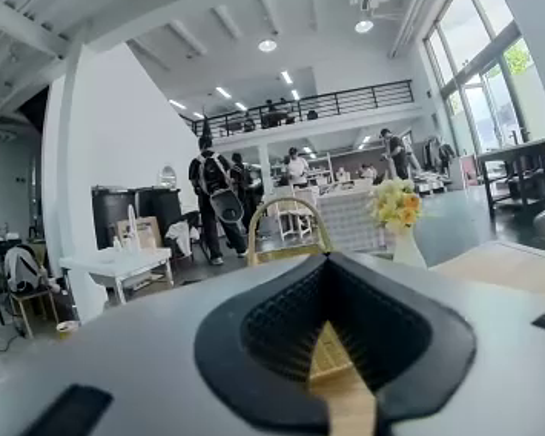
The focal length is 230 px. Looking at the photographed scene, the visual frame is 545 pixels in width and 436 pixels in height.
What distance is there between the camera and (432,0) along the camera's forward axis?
2.649 metres

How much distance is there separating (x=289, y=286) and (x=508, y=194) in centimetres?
319.3

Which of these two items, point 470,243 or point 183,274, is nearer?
point 470,243

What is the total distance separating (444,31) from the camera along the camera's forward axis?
3.188 meters

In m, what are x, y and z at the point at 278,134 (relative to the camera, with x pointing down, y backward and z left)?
(-2.219, -5.985, -0.119)

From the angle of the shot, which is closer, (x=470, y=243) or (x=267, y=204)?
(x=267, y=204)

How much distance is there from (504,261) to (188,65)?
755.7 cm

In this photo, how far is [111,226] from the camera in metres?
2.169

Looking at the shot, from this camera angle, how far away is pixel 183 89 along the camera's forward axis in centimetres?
591.2

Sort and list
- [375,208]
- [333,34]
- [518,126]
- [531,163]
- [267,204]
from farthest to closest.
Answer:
1. [333,34]
2. [518,126]
3. [531,163]
4. [375,208]
5. [267,204]

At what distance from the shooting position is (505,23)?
1601 millimetres

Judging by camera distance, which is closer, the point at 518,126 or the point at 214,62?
the point at 518,126

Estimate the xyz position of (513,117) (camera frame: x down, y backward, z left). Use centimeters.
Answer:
(-141.6, -238.3, -406.8)

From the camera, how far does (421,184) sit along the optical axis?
14.745 ft

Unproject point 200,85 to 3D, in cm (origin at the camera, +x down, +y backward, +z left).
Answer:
(-354.0, -577.5, 216.9)

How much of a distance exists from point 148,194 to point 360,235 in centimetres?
253.2

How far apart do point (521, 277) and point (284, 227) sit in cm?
353.7

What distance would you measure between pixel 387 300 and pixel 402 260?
62.5 cm

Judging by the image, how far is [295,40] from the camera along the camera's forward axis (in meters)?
5.027

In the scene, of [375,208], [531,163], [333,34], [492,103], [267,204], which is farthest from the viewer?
[333,34]

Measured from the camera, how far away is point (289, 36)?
5.018m

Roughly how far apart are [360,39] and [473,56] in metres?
3.179

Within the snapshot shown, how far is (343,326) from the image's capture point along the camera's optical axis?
10.3 cm
